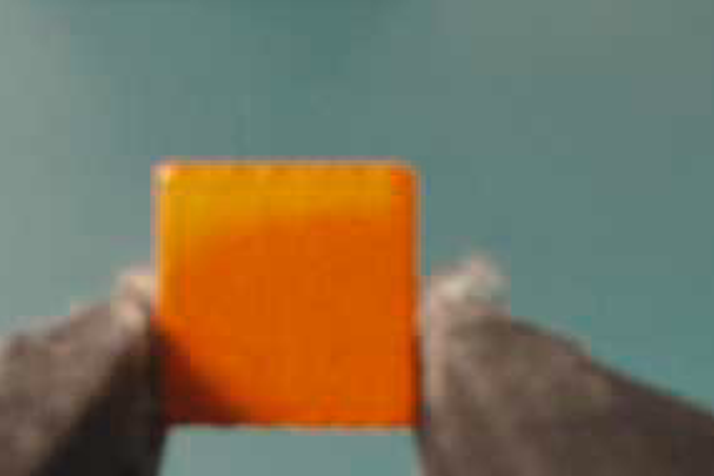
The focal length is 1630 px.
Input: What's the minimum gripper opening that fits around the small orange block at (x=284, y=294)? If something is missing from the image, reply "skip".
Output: The true width of the small orange block at (x=284, y=294) is 0.024 m.
